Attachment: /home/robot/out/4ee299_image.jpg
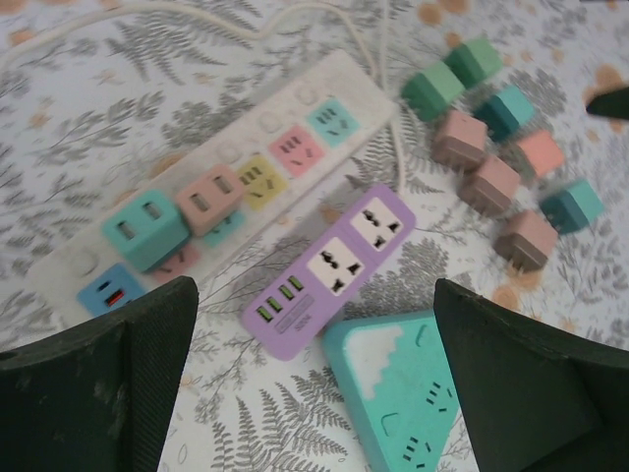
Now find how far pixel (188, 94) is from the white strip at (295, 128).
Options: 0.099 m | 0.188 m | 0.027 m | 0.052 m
0.099 m

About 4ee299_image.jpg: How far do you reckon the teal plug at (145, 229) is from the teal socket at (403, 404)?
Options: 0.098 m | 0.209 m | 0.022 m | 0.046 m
0.209 m

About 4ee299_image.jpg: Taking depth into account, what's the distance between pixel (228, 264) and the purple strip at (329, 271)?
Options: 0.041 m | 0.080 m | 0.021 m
0.080 m

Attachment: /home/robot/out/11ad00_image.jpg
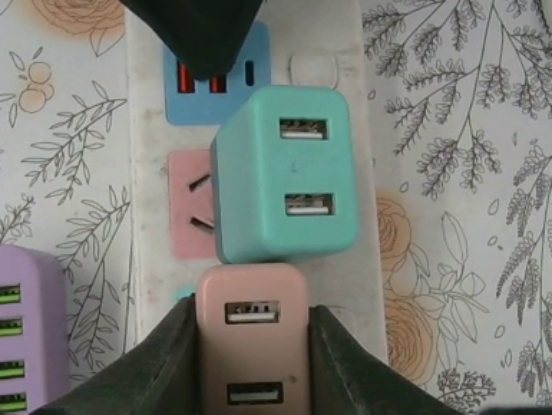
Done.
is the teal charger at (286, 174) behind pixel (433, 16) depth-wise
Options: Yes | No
No

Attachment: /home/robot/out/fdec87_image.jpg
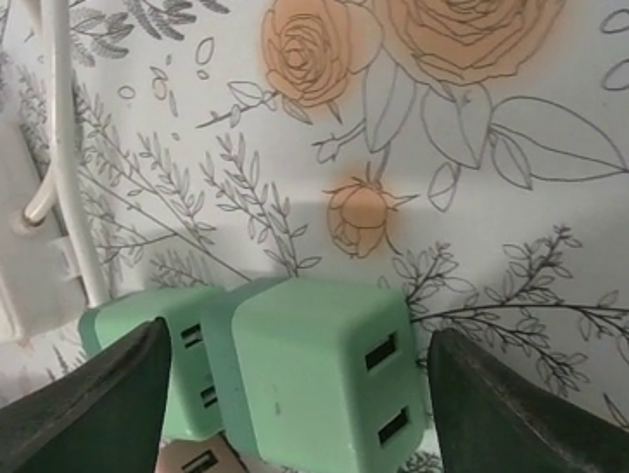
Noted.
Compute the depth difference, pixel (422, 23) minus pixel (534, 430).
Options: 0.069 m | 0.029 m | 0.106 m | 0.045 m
0.045 m

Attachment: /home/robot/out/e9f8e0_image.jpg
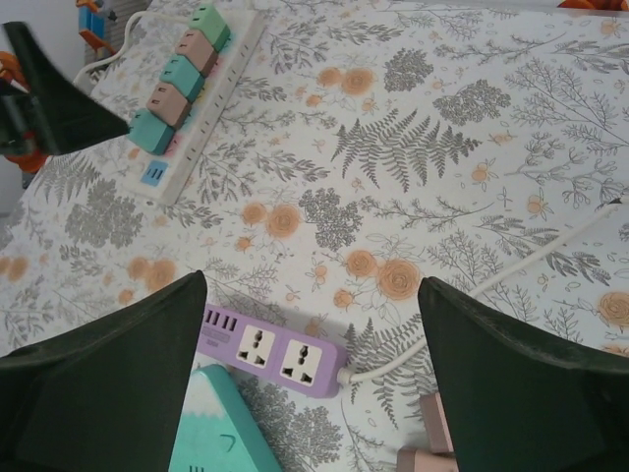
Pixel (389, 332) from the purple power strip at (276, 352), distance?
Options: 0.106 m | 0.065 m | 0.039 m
0.106 m

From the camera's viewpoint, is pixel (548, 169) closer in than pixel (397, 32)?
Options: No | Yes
Yes

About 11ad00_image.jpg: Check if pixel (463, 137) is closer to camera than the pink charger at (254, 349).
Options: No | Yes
No

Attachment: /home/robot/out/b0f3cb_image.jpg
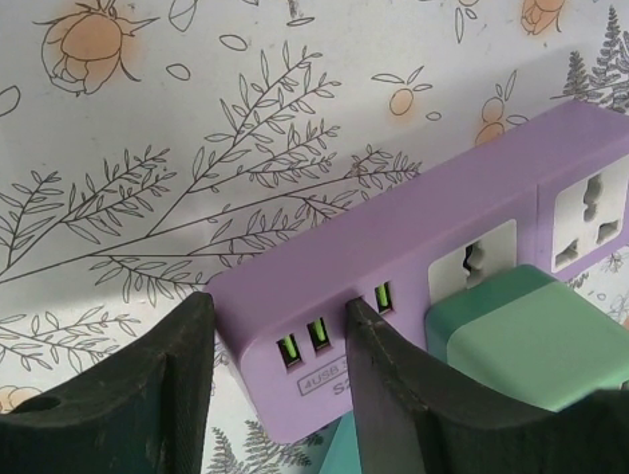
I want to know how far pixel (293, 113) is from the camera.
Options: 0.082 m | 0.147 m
0.147 m

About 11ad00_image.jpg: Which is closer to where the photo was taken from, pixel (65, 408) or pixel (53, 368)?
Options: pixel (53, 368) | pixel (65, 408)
pixel (65, 408)

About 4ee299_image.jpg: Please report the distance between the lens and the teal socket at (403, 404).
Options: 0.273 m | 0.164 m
0.273 m

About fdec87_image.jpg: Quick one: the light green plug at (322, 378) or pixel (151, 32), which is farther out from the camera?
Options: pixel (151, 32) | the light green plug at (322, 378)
pixel (151, 32)

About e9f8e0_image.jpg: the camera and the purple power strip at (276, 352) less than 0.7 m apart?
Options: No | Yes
Yes

